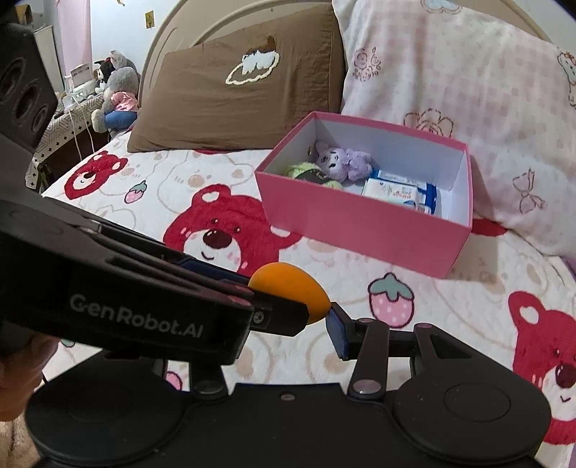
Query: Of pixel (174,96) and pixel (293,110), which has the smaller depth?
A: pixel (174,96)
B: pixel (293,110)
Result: B
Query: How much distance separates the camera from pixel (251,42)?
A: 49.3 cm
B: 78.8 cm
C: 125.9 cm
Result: A
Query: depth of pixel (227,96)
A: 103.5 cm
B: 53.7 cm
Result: B
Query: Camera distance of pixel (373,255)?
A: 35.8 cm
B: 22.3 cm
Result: A
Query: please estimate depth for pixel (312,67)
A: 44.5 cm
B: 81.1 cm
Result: A
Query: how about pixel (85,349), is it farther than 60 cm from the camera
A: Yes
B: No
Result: B
